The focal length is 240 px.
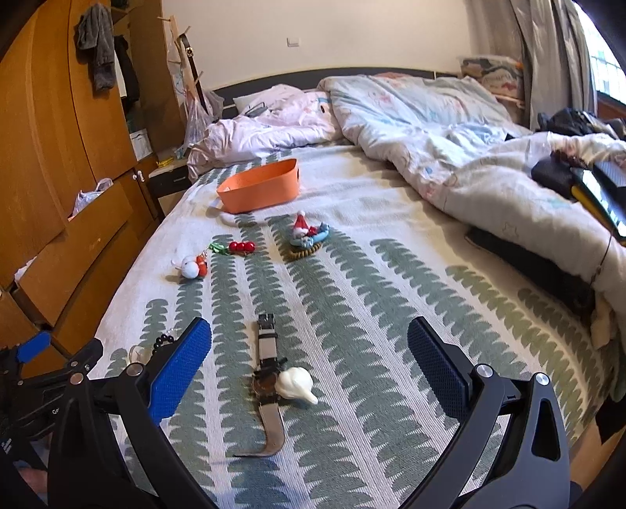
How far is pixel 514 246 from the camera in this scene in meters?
0.285

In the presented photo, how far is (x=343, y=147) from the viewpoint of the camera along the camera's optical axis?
0.838m

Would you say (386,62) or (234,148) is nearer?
(234,148)

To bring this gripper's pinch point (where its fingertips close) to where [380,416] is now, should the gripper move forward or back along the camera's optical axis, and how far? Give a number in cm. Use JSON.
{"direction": "forward", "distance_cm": 4.1}

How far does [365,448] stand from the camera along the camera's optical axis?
0.150m

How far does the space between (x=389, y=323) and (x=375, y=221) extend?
228mm

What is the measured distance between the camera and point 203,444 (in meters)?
0.162

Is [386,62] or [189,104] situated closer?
[189,104]

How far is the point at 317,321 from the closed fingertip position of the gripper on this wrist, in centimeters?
14.0

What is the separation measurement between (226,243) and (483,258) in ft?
1.537

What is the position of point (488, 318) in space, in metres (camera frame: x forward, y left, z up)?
(0.213, -0.205, -0.077)

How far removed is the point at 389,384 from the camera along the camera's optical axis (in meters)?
0.193

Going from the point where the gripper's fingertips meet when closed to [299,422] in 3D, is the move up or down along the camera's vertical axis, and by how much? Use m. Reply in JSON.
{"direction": "down", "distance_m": 0.119}

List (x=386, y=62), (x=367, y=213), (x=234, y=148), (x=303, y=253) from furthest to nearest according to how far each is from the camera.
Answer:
(x=386, y=62)
(x=234, y=148)
(x=367, y=213)
(x=303, y=253)

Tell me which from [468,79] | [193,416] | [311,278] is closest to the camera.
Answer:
[193,416]

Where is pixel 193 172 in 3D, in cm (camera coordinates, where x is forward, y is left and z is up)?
(102.5, 55.1, 37.9)

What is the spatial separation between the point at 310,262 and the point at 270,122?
3.057 feet

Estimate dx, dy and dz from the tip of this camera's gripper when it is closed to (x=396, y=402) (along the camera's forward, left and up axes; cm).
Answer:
(4.8, -7.7, -10.0)

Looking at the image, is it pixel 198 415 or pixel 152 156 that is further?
pixel 152 156

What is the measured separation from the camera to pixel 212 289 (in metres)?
0.357

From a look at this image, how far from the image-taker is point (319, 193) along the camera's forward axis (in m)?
0.551

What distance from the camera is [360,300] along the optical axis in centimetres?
27.2

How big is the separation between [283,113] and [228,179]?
2.053 ft

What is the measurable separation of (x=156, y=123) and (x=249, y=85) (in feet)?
2.609

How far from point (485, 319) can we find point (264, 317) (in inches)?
10.35

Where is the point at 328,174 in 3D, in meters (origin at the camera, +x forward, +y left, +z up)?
(0.663, -0.056, 0.216)

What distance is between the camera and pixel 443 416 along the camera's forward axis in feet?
0.503
